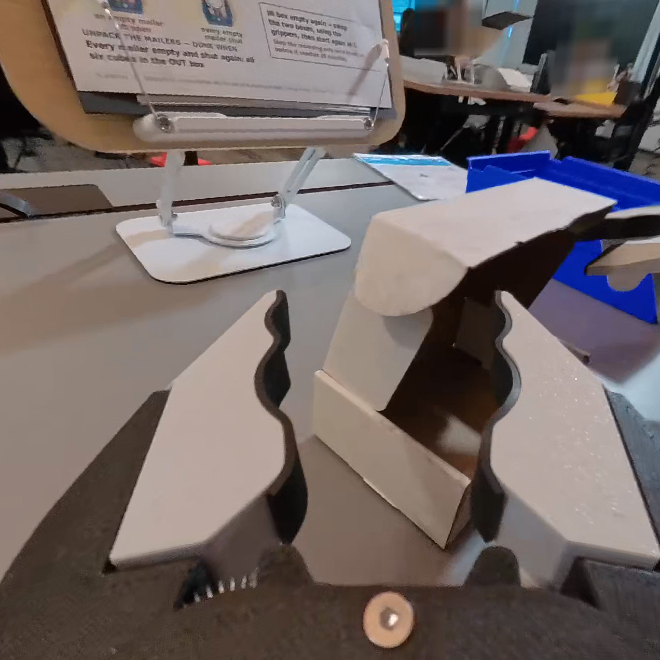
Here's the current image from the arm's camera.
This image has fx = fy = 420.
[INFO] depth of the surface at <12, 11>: 0.30 metres
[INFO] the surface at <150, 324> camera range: 0.36 metres
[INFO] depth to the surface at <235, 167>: 0.76 metres
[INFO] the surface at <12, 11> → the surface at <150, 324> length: 0.21 metres
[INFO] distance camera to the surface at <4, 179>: 0.61 metres
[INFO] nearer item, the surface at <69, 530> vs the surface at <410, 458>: the surface at <69, 530>
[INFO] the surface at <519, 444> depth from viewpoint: 0.07 metres
